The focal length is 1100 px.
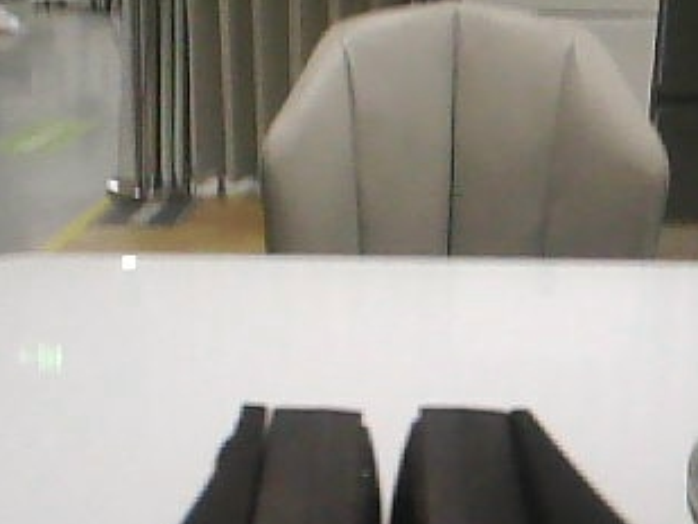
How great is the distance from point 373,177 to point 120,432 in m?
0.787

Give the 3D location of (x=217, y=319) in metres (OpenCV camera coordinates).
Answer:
(-0.092, 0.040, 0.788)

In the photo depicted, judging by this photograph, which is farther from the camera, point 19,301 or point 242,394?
point 19,301

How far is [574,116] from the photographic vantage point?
1.320 metres

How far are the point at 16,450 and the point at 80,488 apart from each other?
0.168 ft

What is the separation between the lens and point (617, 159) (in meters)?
1.280

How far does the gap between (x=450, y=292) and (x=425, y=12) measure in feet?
2.111

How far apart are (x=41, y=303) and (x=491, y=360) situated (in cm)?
32.5

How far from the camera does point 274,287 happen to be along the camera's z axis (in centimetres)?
85.2

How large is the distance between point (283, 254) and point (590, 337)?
599 mm

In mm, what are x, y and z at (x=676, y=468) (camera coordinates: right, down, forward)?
(173, 109, 584)

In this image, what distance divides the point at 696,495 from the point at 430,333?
0.396m

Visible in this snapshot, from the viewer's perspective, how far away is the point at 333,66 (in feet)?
4.396

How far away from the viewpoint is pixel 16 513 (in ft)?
1.774

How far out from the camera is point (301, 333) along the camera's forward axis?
2.521 ft

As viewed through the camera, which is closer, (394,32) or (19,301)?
(19,301)

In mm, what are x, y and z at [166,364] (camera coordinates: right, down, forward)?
(-115, 65, 709)

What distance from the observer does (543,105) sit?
1.348 metres

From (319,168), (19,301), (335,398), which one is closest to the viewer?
(335,398)

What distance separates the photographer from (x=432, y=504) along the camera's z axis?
10.0cm

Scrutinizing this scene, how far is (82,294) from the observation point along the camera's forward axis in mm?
829

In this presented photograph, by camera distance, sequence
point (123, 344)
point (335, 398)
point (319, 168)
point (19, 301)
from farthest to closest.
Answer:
point (319, 168) > point (19, 301) > point (123, 344) > point (335, 398)
